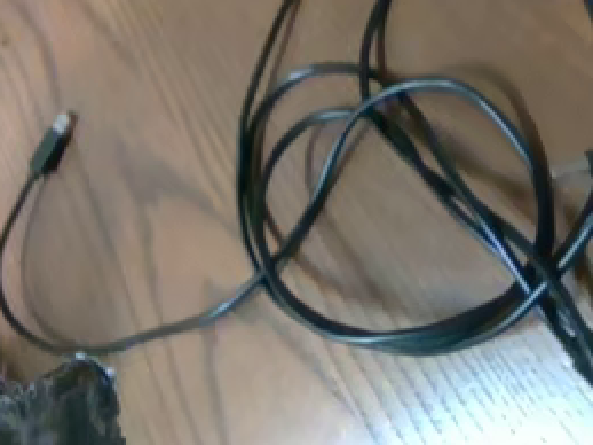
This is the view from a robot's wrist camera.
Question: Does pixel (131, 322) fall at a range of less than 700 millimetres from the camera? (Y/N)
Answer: Y.

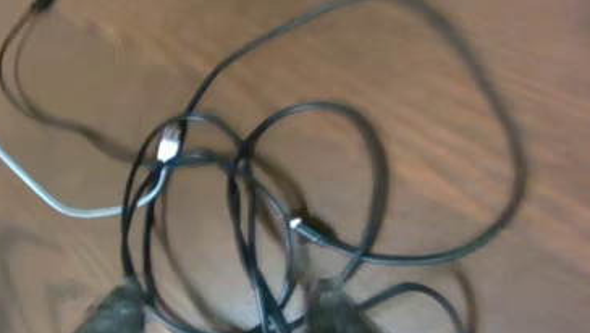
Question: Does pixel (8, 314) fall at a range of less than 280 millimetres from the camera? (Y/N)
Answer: N.

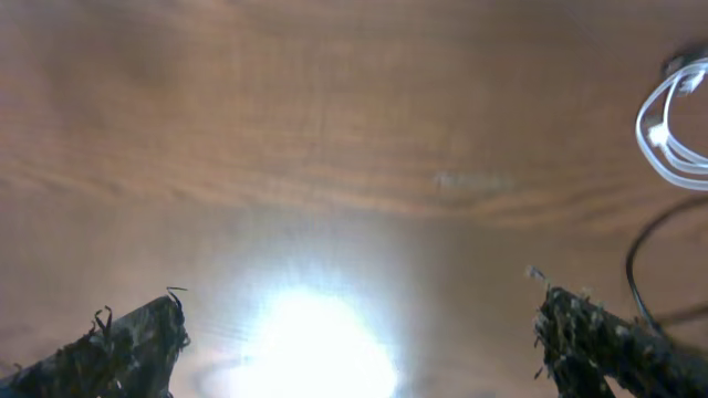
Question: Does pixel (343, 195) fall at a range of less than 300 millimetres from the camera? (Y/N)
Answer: N.

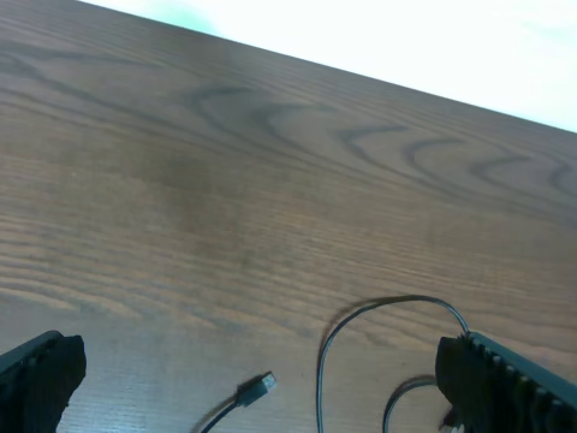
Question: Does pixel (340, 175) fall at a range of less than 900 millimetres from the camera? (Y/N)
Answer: Y.

